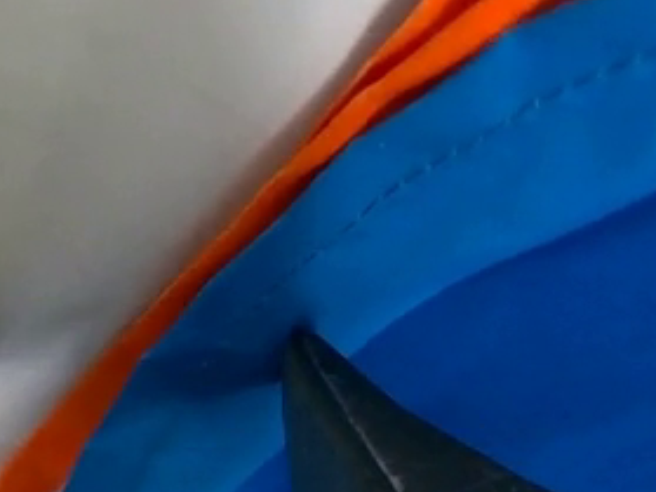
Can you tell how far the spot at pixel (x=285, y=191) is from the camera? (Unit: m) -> Approximately 0.122 m.
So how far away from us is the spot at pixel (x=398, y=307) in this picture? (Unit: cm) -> Approximately 14.0 cm.
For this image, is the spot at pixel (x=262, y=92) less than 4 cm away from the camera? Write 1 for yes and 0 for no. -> 0
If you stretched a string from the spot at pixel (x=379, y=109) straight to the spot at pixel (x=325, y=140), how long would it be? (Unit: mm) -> Approximately 8 mm.
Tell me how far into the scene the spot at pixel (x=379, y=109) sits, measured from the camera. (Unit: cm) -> Approximately 11.4 cm.
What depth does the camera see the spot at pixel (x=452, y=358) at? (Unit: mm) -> Approximately 157 mm.
